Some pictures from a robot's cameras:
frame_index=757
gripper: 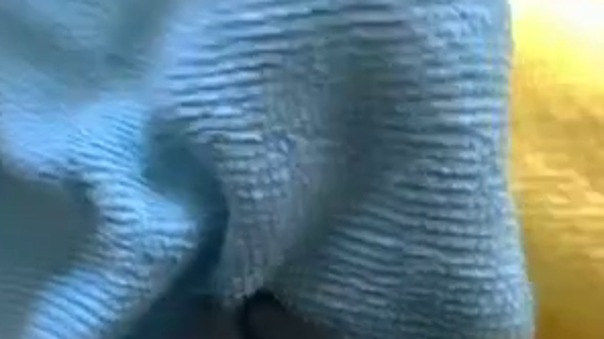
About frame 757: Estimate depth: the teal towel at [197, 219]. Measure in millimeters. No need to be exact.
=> 102
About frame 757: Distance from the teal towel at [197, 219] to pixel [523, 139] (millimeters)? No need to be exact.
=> 50
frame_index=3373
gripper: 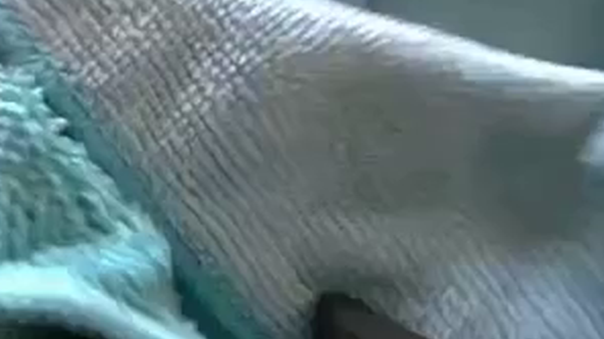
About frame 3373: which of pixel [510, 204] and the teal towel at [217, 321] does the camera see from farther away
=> pixel [510, 204]
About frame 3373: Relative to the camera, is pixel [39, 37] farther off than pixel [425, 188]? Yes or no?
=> No.
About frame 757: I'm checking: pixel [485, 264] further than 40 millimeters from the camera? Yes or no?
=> Yes.
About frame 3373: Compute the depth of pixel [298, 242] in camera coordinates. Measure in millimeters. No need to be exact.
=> 103
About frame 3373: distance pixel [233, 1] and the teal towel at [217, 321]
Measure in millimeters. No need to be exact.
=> 48
